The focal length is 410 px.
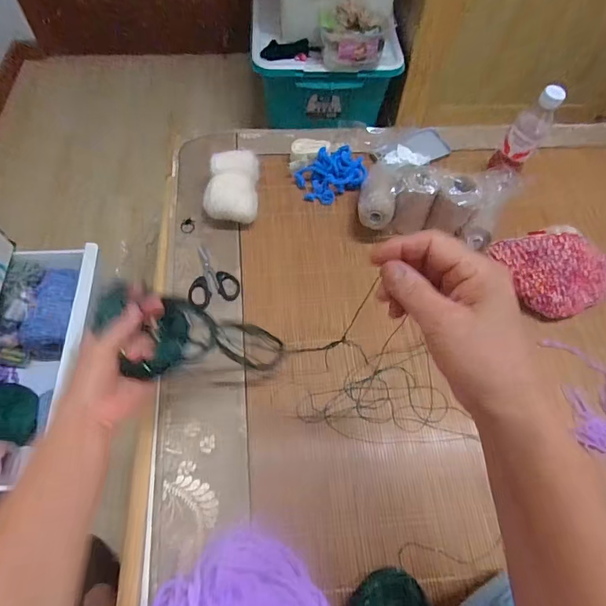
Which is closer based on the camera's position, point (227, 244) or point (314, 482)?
point (314, 482)

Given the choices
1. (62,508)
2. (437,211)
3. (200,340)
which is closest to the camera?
(62,508)

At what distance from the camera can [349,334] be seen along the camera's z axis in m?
0.60

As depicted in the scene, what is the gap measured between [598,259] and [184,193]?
0.67 meters

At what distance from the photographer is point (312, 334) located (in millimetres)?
608

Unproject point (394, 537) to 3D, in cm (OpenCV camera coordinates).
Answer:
(11.0, 28.0, 48.9)

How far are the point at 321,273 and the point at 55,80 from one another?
1647 millimetres

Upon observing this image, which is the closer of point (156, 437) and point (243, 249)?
point (156, 437)

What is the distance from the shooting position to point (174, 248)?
0.68 meters

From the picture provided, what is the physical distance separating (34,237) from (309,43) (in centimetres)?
112.5

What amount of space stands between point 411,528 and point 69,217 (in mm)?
1523

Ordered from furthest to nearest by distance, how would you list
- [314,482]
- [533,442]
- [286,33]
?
[286,33], [314,482], [533,442]

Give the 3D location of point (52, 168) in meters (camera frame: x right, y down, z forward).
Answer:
(-0.977, -0.523, 1.598)

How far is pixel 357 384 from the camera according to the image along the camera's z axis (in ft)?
1.87

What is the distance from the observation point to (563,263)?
1.946 feet

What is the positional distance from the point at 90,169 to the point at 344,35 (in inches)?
41.78

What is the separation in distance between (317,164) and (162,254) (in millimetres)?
314

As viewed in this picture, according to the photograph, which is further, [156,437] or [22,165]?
[22,165]

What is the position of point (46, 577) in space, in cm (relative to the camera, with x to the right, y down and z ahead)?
(-16.2, 17.4, 26.0)

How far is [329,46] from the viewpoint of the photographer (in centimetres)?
121.7

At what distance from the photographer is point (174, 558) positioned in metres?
0.47

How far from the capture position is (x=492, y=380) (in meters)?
0.24

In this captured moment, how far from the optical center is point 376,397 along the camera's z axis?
562 mm
